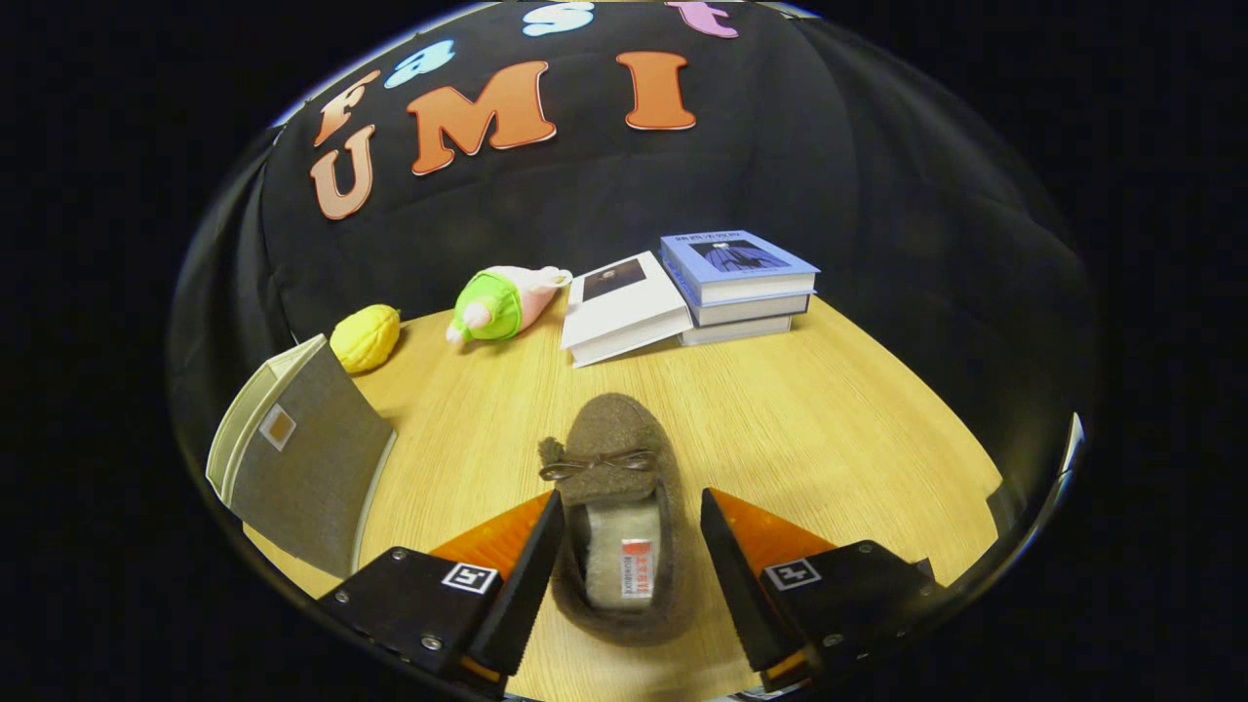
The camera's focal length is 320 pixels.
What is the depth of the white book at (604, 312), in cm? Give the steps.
Actual span ~ 16.0 cm
Edges: (564, 327), (676, 287)
Span in the image = sqrt((676 - 564)**2 + (327 - 287)**2) = 119 px
Distance from the camera = focal length * actual span / span in the image = 320 * 16.0 / 119 = 43.0 cm
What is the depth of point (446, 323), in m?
0.606
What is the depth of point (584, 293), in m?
0.498
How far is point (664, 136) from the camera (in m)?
0.519
